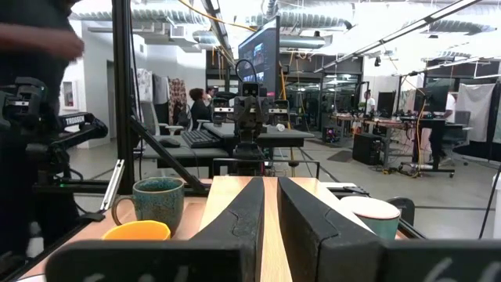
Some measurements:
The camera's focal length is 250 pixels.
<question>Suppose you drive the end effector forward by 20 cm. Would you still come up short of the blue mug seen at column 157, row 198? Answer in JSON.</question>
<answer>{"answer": true}</answer>
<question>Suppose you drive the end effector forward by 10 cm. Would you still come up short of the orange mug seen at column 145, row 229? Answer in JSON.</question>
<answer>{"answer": true}</answer>
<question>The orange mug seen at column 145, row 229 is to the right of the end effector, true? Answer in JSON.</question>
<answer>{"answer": false}</answer>
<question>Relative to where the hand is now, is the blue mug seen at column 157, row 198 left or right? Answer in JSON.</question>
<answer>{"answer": "left"}</answer>
